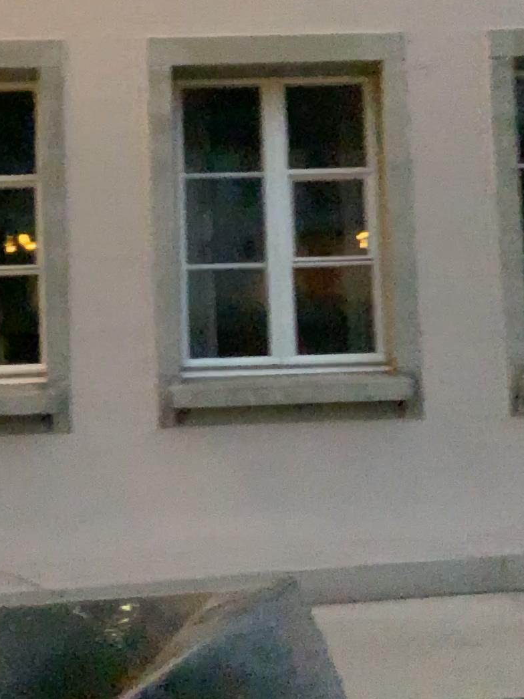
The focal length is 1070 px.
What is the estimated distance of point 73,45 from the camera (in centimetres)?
431

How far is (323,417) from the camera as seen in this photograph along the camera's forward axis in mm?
4423

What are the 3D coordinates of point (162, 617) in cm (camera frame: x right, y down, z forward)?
(-15, 40, 164)

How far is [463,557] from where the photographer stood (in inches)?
174

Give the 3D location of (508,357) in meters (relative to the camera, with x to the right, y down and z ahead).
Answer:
(1.02, 0.03, 4.50)

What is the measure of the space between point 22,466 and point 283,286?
1.32 meters

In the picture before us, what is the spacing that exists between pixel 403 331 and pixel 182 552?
126 cm

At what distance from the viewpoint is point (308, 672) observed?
1.33 m

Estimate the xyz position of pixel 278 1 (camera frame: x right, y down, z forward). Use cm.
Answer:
(7, -147, 441)

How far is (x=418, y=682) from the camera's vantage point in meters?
3.34

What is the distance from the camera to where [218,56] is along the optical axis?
4396 mm

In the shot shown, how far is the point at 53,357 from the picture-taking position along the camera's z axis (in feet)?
14.3

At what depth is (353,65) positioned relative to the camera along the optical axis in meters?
4.58

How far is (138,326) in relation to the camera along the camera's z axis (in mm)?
4318
